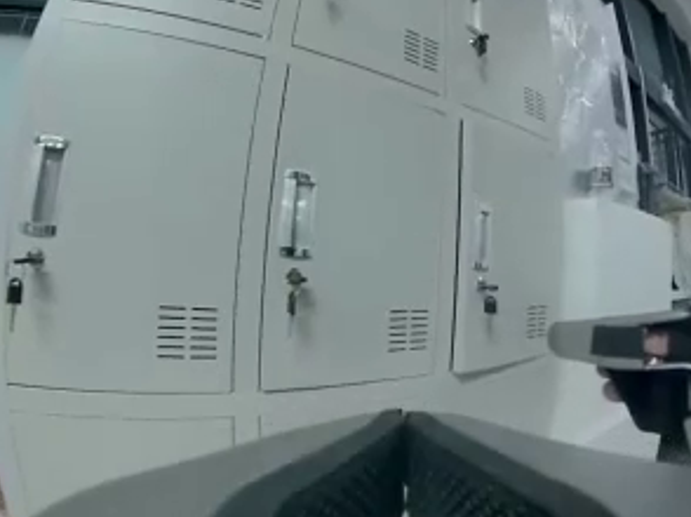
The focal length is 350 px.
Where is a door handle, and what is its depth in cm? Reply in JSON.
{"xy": [297, 205], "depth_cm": 43.1}
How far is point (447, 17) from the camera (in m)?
0.59
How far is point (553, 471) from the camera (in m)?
0.07
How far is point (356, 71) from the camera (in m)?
0.49
